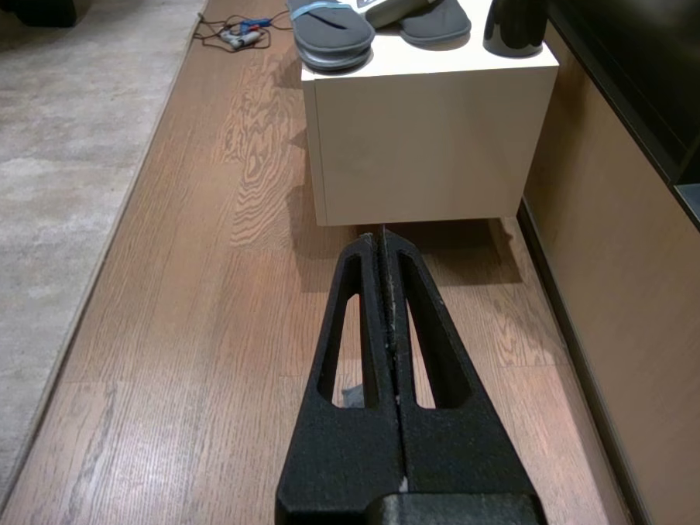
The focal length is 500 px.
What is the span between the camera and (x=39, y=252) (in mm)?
1061

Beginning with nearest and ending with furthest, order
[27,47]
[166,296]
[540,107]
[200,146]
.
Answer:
[540,107] → [166,296] → [200,146] → [27,47]

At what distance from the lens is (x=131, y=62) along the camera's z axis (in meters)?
1.647

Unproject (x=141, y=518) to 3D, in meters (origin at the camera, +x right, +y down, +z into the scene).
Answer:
(-0.303, 0.370, 0.708)

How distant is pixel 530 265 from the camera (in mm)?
1018

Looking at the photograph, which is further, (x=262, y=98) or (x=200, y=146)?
(x=262, y=98)

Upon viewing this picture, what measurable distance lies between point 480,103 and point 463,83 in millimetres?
47

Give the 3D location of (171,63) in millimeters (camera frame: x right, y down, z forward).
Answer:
(-589, -656, 1630)

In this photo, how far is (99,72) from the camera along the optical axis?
1.603m

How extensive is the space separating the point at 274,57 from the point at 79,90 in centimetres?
62.0

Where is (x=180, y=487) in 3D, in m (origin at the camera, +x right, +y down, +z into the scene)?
(-0.254, 0.334, 0.732)

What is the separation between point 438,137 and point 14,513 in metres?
0.868

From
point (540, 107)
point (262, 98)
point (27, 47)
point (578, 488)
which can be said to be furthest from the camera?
point (27, 47)

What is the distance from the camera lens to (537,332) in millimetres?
906

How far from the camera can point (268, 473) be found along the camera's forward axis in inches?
29.47

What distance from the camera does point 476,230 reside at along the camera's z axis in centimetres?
108.6

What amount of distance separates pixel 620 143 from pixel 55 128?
140.9 centimetres

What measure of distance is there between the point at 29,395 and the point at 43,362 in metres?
0.066

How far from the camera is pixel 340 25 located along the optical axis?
30.15 inches

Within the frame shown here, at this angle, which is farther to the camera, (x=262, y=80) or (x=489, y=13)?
(x=262, y=80)

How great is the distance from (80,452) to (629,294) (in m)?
0.852

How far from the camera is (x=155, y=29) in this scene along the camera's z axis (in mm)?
1812

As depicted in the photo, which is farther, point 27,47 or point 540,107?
point 27,47
